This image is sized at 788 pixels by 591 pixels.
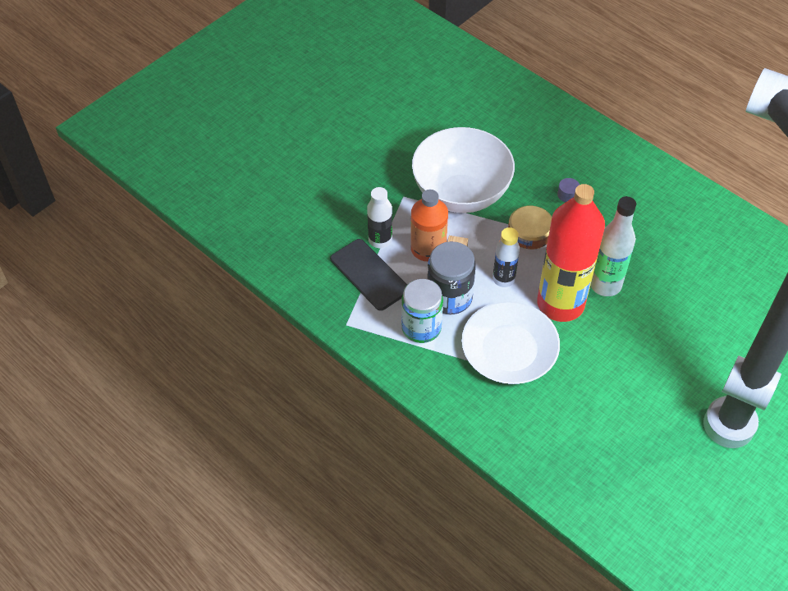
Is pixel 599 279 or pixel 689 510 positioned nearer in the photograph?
pixel 689 510

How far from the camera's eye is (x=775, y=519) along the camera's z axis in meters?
1.749

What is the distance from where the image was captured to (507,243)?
1915mm

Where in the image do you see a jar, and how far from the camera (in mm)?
(422,310), 1858 mm

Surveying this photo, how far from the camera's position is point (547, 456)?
1.815 m

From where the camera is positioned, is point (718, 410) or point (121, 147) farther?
point (121, 147)

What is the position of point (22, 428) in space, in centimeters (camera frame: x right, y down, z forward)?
(-88.6, 31.6, 259.7)

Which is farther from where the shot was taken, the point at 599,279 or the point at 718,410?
the point at 599,279

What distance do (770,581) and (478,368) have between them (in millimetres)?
574

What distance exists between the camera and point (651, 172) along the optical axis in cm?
217.2

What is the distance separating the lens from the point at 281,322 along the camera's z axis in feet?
9.078

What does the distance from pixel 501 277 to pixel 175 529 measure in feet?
3.279

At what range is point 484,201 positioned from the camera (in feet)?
6.664

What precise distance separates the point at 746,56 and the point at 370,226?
1811 millimetres

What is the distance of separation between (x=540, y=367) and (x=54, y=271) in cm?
151.1

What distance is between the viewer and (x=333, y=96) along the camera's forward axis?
229.8cm

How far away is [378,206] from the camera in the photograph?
1.977 m

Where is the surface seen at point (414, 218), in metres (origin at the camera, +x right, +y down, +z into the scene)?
(0.038, -0.139, 1.969)

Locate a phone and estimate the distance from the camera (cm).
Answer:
[369,274], 202.1 cm
